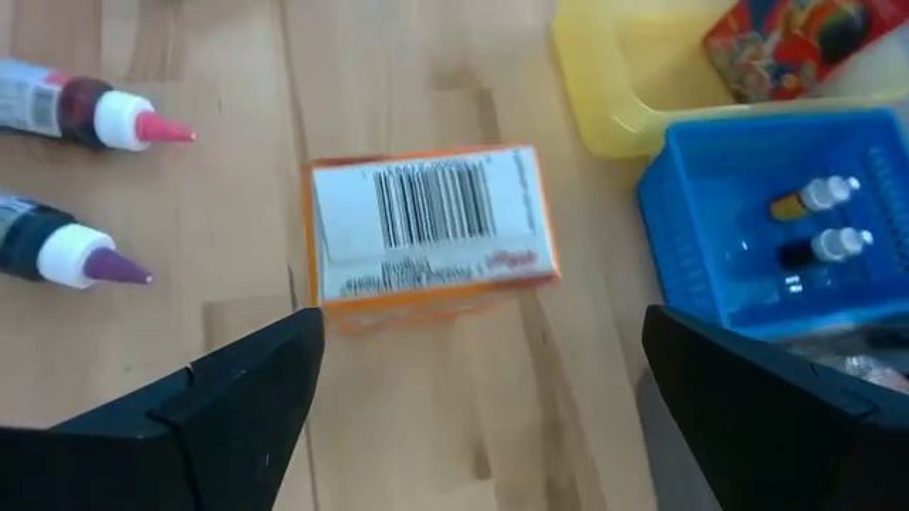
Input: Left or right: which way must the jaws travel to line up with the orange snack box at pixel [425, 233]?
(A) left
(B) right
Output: (A) left
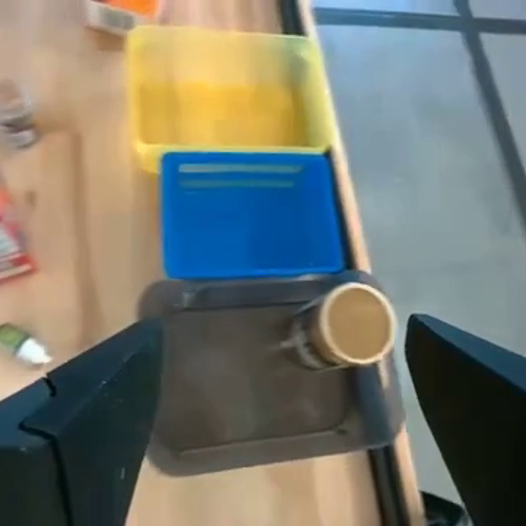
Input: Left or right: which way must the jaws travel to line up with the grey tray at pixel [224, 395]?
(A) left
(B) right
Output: (A) left
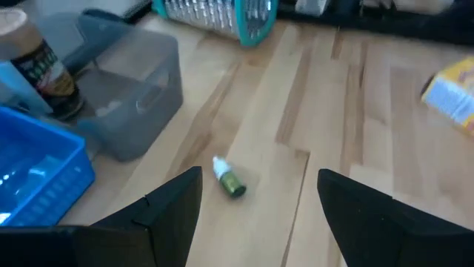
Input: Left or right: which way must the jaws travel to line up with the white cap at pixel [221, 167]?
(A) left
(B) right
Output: (A) left
